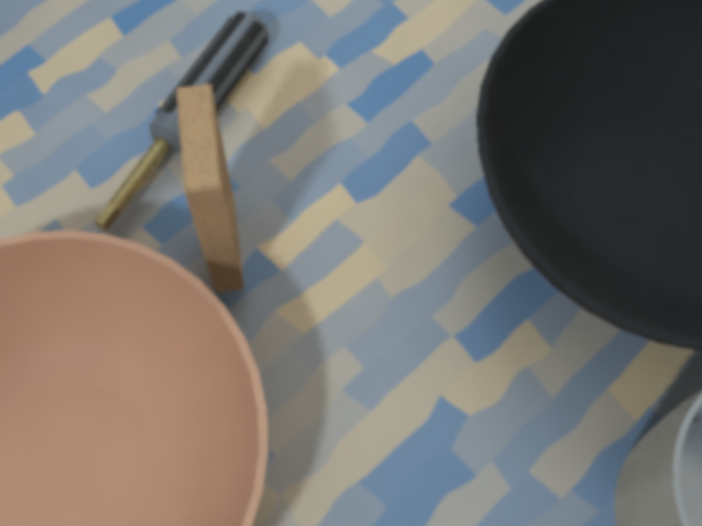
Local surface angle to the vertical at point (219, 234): 0 degrees
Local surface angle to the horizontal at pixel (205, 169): 0 degrees
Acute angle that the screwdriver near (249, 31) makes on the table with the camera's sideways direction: 61 degrees
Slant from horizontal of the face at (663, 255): 0 degrees
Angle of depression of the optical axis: 68 degrees
